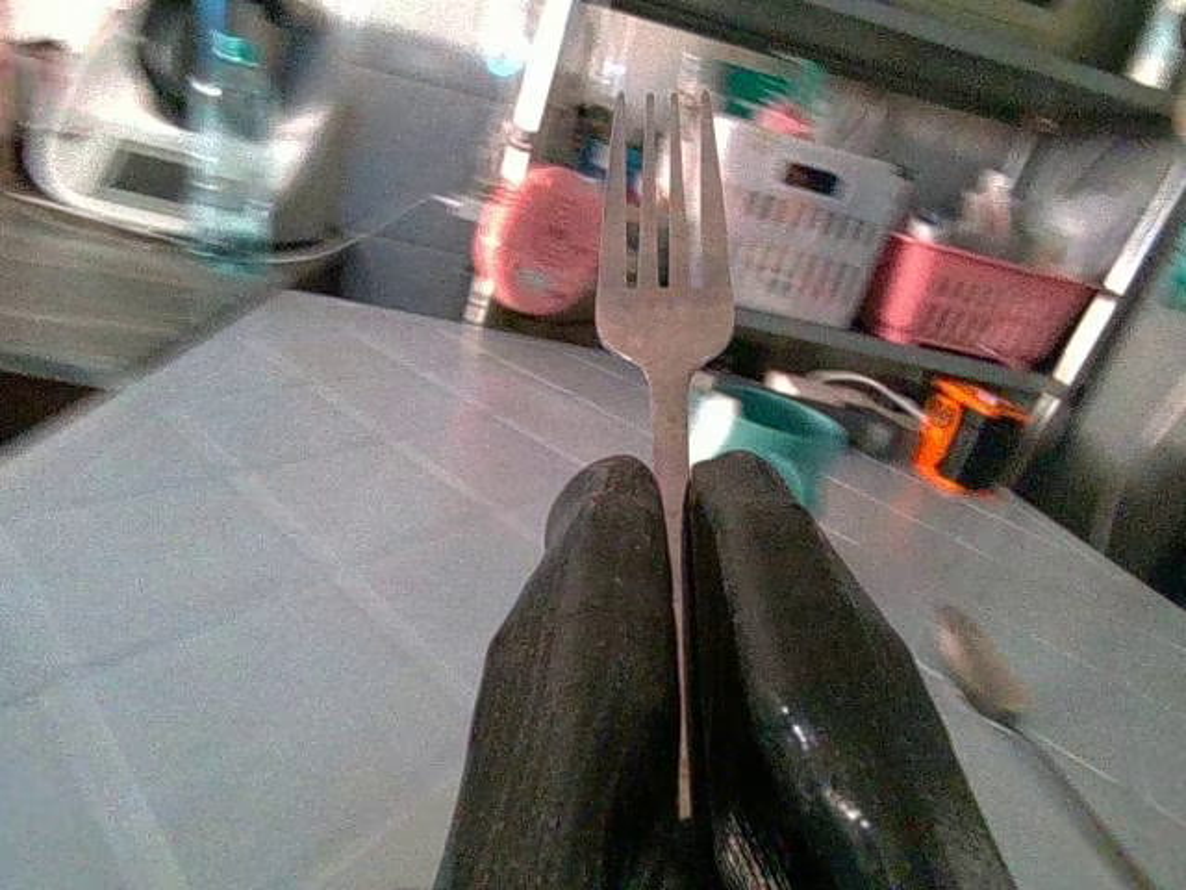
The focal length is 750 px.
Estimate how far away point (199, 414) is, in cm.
45.7
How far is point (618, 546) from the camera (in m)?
0.073
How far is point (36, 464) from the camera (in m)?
0.359
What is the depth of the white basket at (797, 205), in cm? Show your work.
Physical size ≈ 18.5 cm
Endpoints: (767, 311), (815, 145)
Apparent size = √((815 − 767)² + (311 − 145)²) = 173 px
Depth = focal length × physical size ÷ apparent size = 750 × 18.5 ÷ 173 = 80.2 cm
